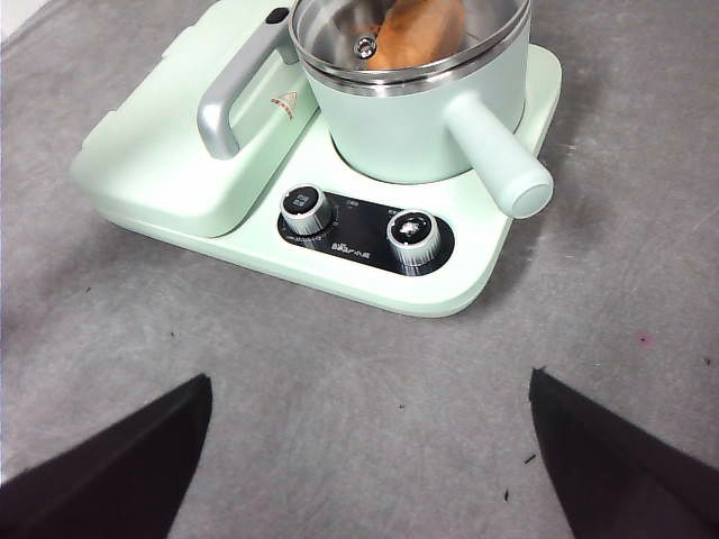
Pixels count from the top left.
Q: Estimate the distance between the fingertips and the lid at pixel (375, 42).
A: 281mm
Q: Estimate the distance between the fingertips and the knob at pixel (412, 230).
A: 211mm
Q: Estimate the distance between the fingertips and the orange-brown potato.
A: 282mm
